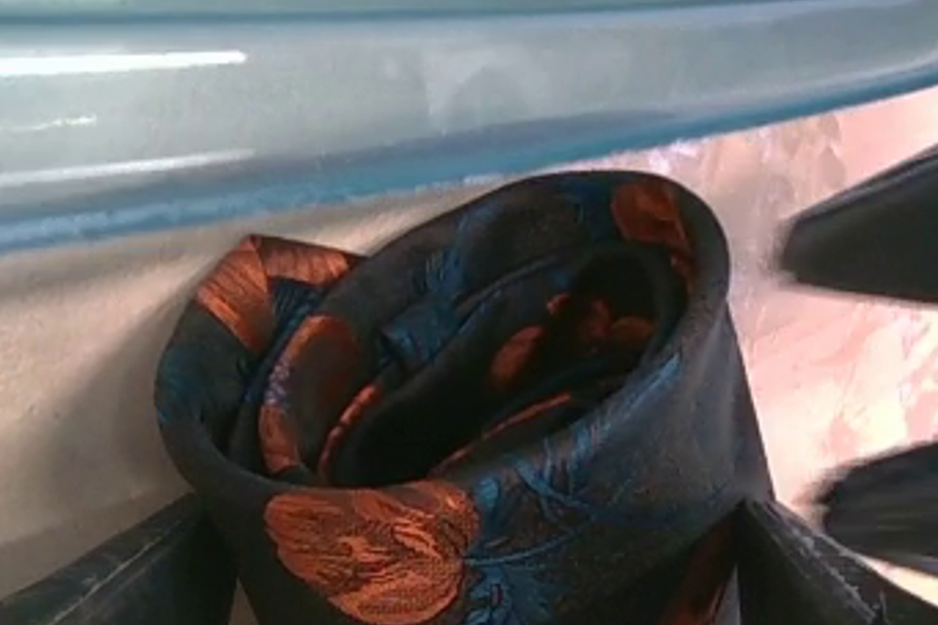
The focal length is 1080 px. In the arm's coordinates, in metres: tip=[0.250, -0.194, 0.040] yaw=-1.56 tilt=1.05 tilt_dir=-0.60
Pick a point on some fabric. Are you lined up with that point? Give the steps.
Fabric: pixel (339, 389)
Going straight down, the gripper lands at: (483, 521)
Offset right in the picture ≈ -0.012 m
Offset up in the picture ≈ 0.018 m
Picture right, in the arm's axes = (cos(yaw), sin(yaw)) = (cos(-1.56), sin(-1.56)) = (0.011, -1.000)
Picture up, in the arm's axes = (-sin(yaw), cos(yaw)) = (1.000, 0.011)
Move = offset right × picture right + offset up × picture up = -0.012 × (0.011, -1.000) + 0.018 × (1.000, 0.011) = (0.018, 0.012) m
Goal = tip + move = (0.250, -0.194) + (0.018, 0.012) = (0.268, -0.182) m
Length of the move = √(0.018² + 0.012²) = 0.022 m
Lined up (within 0.02 m)? 0.022 ≥ 0.02, so no
